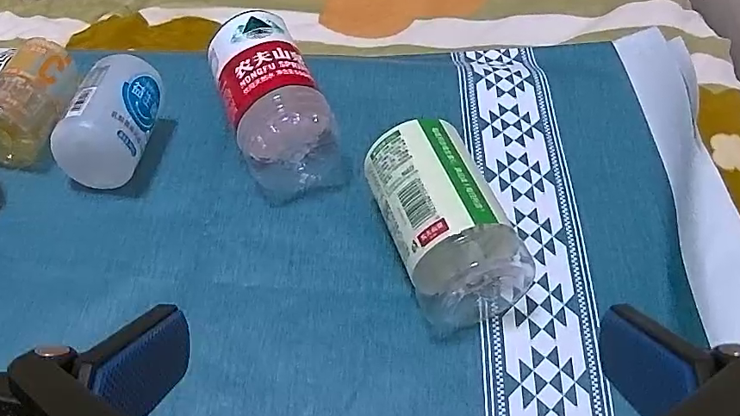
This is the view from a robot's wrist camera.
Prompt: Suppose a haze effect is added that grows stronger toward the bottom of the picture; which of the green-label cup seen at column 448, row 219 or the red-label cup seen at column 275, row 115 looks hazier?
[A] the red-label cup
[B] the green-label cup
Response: B

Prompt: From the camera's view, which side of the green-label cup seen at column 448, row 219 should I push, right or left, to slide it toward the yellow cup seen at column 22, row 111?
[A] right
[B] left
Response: A

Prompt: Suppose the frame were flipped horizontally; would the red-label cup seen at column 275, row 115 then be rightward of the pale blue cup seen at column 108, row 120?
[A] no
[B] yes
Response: A

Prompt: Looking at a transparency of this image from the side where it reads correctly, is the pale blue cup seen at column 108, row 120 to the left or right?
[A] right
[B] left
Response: B

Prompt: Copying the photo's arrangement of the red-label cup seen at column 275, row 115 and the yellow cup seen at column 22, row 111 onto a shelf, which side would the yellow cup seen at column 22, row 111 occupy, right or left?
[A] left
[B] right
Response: A

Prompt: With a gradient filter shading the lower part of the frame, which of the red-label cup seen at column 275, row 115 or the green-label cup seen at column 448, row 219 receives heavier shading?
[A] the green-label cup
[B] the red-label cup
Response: A

